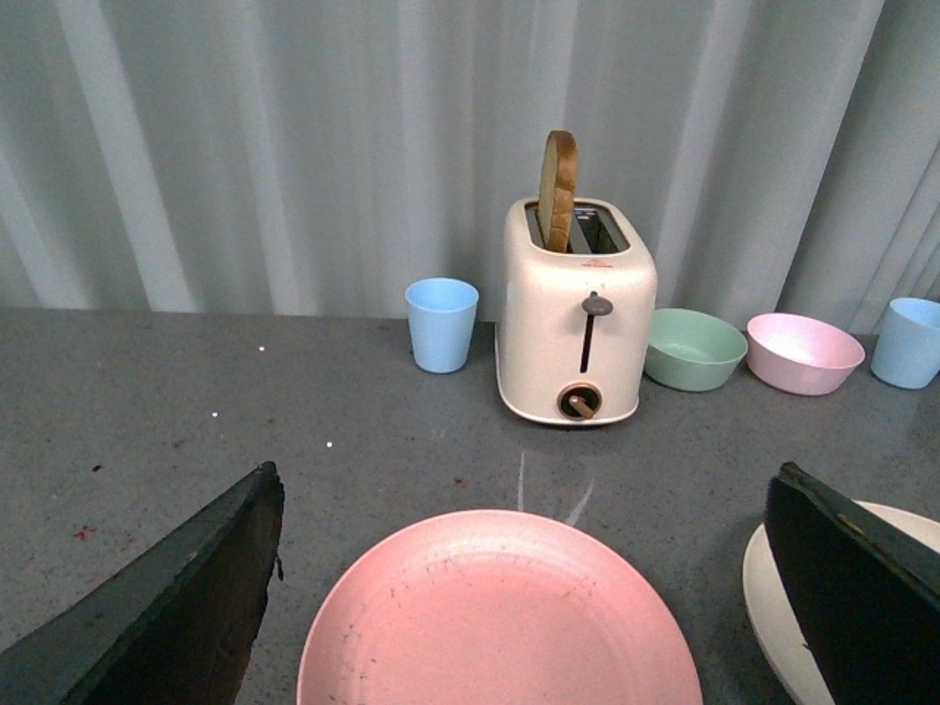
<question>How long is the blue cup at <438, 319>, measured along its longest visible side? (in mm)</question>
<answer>103 millimetres</answer>
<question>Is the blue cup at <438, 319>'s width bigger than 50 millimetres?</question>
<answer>Yes</answer>
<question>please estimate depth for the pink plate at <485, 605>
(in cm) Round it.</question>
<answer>40 centimetres</answer>
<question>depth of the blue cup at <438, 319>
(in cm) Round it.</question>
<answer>59 centimetres</answer>
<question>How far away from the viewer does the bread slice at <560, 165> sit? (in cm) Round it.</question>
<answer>51 centimetres</answer>
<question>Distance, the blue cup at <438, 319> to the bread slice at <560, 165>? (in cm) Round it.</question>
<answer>19 centimetres</answer>
